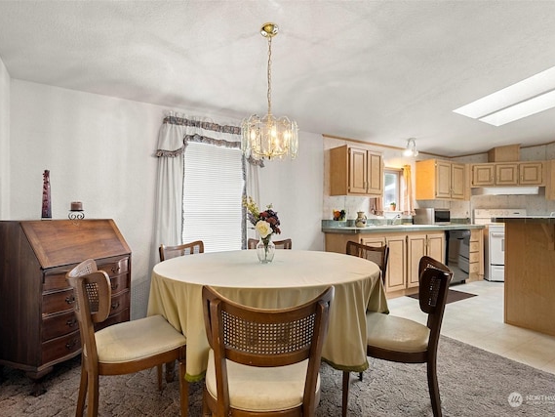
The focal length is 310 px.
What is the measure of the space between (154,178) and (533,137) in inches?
244

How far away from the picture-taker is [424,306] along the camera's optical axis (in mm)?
1757

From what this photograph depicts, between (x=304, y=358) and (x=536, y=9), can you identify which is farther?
(x=536, y=9)

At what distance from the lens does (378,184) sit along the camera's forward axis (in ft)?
16.0

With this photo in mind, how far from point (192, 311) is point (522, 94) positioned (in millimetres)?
4920

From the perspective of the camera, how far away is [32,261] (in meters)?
1.99

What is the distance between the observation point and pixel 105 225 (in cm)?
264

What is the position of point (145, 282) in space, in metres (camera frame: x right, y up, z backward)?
(-1.40, -0.79, -3.22)

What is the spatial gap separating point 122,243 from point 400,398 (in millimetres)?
2410

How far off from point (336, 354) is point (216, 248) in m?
2.35

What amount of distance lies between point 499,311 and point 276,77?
3.80 m

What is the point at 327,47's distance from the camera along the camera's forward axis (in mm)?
2480

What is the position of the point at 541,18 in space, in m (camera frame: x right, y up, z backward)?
(2.01, 1.45, -2.41)

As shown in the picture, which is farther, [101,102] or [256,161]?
[256,161]

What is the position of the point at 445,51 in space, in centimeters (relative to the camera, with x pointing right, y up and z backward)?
(145, 136, -270)

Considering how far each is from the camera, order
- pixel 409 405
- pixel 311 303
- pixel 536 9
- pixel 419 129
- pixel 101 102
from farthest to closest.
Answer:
pixel 419 129 > pixel 101 102 > pixel 536 9 > pixel 409 405 > pixel 311 303

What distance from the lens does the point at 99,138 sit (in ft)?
9.88

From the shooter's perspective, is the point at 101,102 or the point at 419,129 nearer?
the point at 101,102

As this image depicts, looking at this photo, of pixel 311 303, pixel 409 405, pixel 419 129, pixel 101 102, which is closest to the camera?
pixel 311 303

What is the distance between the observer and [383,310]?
84.5 inches

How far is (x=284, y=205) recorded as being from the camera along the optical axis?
429 cm

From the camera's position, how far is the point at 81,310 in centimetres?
144

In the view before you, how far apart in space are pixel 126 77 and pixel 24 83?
0.88 metres
